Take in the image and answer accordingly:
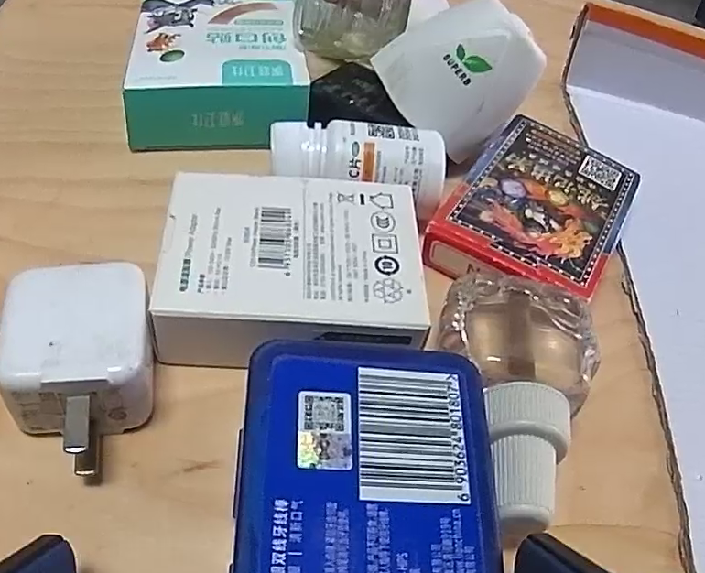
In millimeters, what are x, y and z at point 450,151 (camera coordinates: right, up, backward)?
(37, 52, -255)

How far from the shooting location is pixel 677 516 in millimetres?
180

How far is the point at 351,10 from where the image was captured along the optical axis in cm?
25.2

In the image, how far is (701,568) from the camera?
168mm

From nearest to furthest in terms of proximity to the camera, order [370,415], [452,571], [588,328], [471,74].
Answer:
1. [452,571]
2. [370,415]
3. [588,328]
4. [471,74]

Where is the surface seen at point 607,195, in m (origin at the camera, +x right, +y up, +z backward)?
(0.095, 0.036, -0.242)

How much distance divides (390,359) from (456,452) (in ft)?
0.092

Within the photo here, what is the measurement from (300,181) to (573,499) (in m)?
0.126

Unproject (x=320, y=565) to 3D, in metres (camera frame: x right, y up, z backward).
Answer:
(-0.006, -0.054, -0.126)

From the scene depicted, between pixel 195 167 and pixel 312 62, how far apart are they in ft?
0.225

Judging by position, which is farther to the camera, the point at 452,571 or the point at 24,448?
the point at 24,448

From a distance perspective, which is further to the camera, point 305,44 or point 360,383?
point 305,44

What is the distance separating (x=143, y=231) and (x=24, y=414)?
85mm

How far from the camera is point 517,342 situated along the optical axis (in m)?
0.183

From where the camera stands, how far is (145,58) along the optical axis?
0.246 metres

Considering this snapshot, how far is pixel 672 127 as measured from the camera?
1.061 feet

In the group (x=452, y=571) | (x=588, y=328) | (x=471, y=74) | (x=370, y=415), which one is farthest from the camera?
(x=471, y=74)

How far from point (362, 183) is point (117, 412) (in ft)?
0.338

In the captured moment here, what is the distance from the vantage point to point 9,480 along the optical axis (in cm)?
16.1

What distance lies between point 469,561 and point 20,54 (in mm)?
312

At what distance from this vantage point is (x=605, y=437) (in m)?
0.196

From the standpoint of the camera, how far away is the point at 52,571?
0.391 ft

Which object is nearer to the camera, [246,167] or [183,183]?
[183,183]
